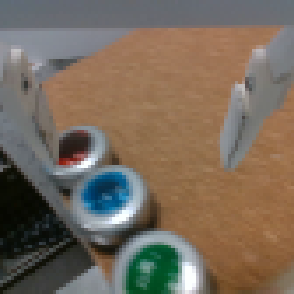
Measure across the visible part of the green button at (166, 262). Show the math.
Physical size ≈ 5.9 cm
Edges: (117, 262), (201, 262)
Apparent size = 201 - 117 = 84 px
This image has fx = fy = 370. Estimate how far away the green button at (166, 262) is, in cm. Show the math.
Depth = focal length · physical size / apparent size = 370 · 5.9 / 84 = 26.0 cm
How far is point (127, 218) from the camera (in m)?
0.28
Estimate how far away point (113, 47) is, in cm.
54.0
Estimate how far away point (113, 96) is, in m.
0.46
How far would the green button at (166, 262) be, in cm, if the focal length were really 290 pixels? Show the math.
Depth = focal length · physical size / apparent size = 290 · 5.9 / 84 = 20.4 cm
